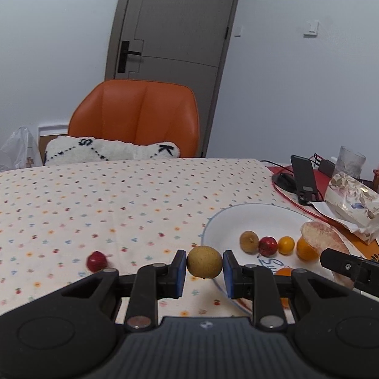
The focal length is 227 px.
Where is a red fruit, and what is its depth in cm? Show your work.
Location: (268, 245)
Opposite edges: (258, 247), (278, 247)
Size in pixels = 278 - 258 = 20 px
Physical size ≈ 2.5 cm
Distance from the camera = focal length * physical size / size in pixels = 227 * 2.5 / 20 = 28.4 cm
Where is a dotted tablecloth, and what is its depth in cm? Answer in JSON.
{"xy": [87, 206], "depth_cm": 31.2}
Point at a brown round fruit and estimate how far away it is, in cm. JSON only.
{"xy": [204, 262], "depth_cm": 14.4}
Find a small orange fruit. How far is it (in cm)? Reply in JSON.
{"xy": [286, 244], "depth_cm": 28.3}
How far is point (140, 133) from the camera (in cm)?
76.0
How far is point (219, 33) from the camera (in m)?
1.39
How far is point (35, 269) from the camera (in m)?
0.20
